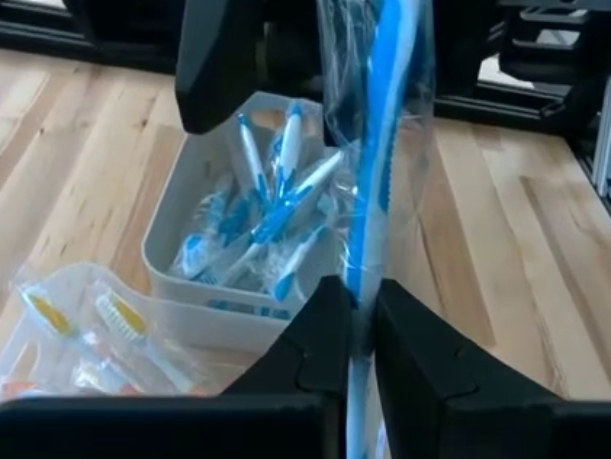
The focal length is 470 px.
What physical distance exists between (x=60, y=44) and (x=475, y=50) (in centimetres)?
50.7

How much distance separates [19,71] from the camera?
490 mm

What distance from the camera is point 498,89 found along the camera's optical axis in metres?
0.601

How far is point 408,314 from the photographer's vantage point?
8.4 cm

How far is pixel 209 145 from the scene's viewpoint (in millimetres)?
374

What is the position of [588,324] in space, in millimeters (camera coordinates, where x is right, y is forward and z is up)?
(244, 395, -82)

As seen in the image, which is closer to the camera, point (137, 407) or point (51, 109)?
point (137, 407)

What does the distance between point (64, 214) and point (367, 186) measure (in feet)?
1.143

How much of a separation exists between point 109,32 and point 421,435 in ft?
0.592

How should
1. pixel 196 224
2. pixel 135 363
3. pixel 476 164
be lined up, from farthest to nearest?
pixel 476 164
pixel 196 224
pixel 135 363

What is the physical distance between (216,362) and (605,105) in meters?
0.513

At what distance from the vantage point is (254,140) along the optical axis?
401mm

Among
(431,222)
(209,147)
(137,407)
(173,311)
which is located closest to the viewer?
(137,407)

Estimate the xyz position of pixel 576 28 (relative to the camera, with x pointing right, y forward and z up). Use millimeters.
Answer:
(87, 146, 64)

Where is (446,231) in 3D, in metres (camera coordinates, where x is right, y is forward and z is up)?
(0.133, 0.442, -0.002)

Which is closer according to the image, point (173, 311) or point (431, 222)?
point (173, 311)

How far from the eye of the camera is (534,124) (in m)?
0.584

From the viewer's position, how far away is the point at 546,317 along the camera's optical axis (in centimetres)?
39.2

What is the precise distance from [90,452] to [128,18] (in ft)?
0.589

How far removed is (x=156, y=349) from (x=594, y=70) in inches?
8.91

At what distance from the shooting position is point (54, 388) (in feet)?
0.710

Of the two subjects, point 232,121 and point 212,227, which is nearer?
point 212,227

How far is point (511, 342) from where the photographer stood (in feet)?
1.216
